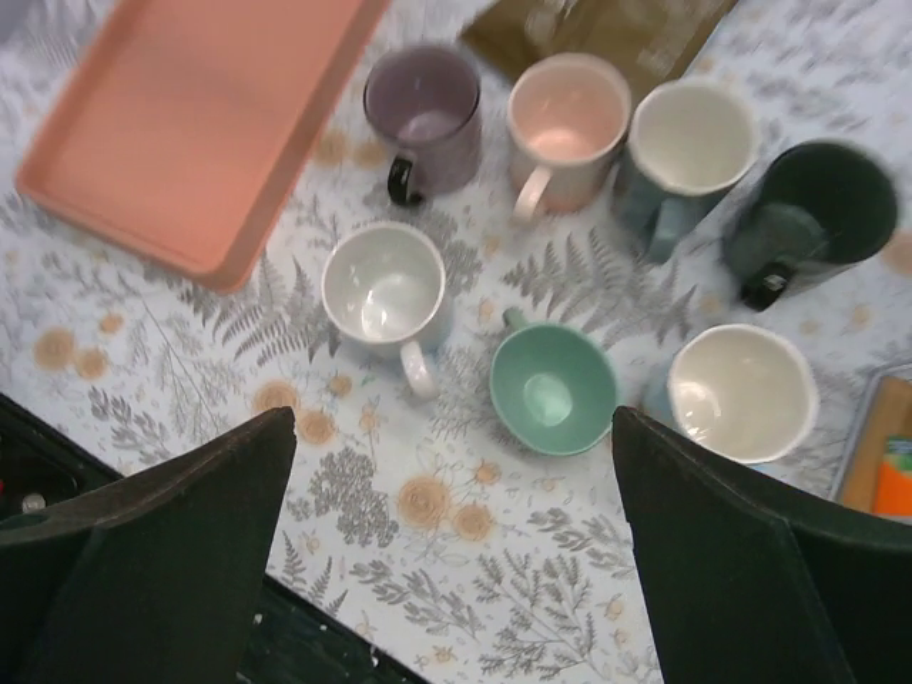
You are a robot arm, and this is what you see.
Input: In a y-up frame laid over the photo, is the y component of the offset vector from the light blue mug at [694, 134] toward the green mug at [552, 378] positive or negative?
1: negative 2: positive
Output: 1
Input: On a slide of this picture viewed from its reverse side, which way from the light blue mug at [694, 134] is the green mug at [552, 378], right or left?
1: left 2: right
Output: 2
Input: Would shoving the light blue mug at [694, 134] rightward bring it closer to the middle of the picture?
1: no 2: yes
Output: 1
Input: Of the two sideways gaps around the orange tray at [168, 150], is the gap to the left border the smaller one?
1: no 2: yes
Output: 2
